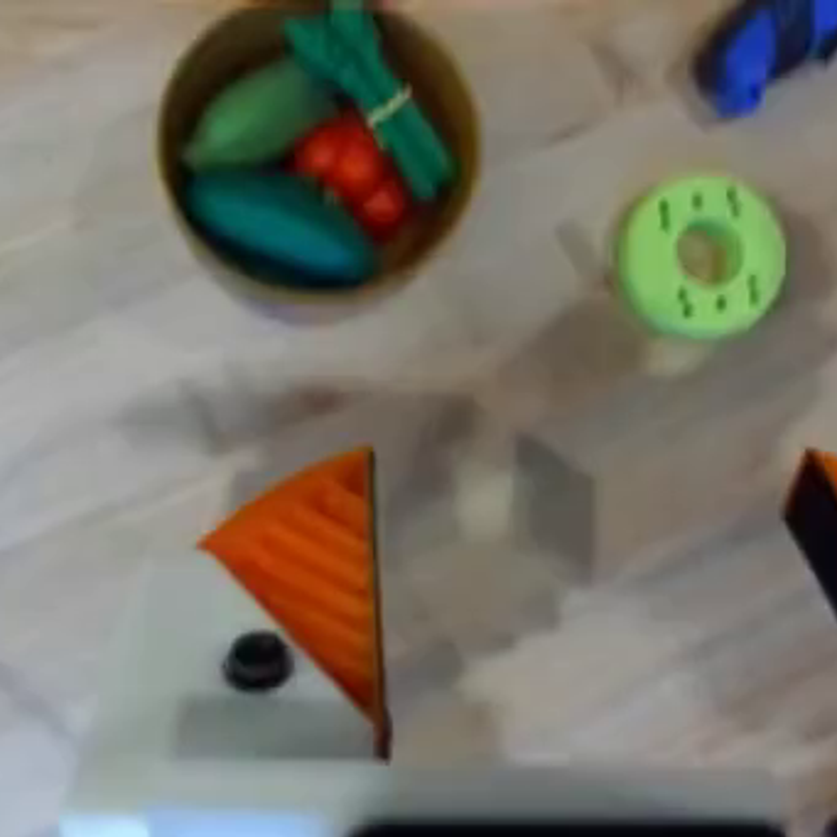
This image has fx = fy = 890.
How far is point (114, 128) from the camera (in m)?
0.466
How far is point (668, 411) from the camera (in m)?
0.487
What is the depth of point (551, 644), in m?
0.475
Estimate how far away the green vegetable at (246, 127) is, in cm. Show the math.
True span ≈ 6.7 cm
Endpoints: (195, 169), (310, 77)
Apparent span = √((310 - 195)² + (169 - 77)²) = 147 px
Depth = focal length × true span / apparent span = 890 × 6.7 / 147 = 40.6 cm
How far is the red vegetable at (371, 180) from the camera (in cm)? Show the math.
True span ≈ 5.8 cm
Endpoints: (313, 131), (409, 212)
Apparent span = √((409 - 313)² + (212 - 131)²) = 126 px
Depth = focal length × true span / apparent span = 890 × 5.8 / 126 = 41.0 cm
